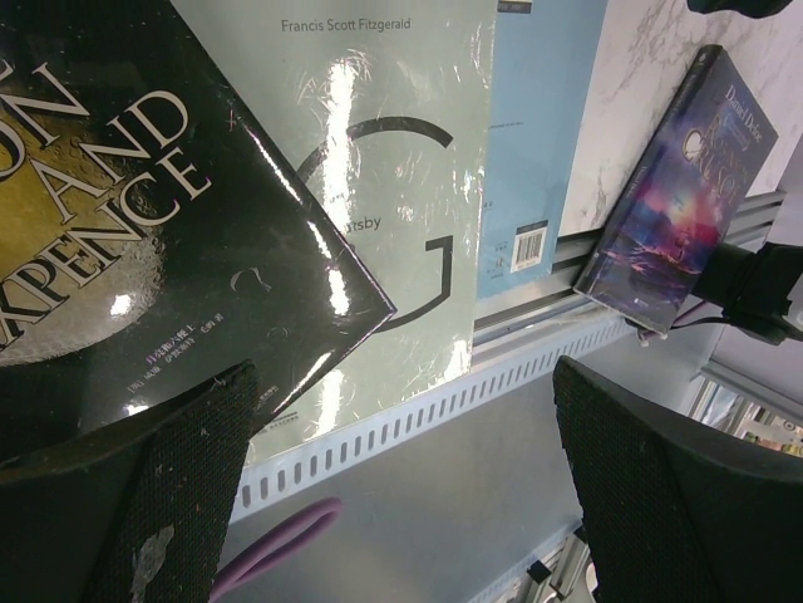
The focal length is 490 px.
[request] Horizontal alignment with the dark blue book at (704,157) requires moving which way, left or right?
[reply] right
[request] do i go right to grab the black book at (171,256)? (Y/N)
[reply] N
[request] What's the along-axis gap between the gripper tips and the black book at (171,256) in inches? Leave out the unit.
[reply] 1.4
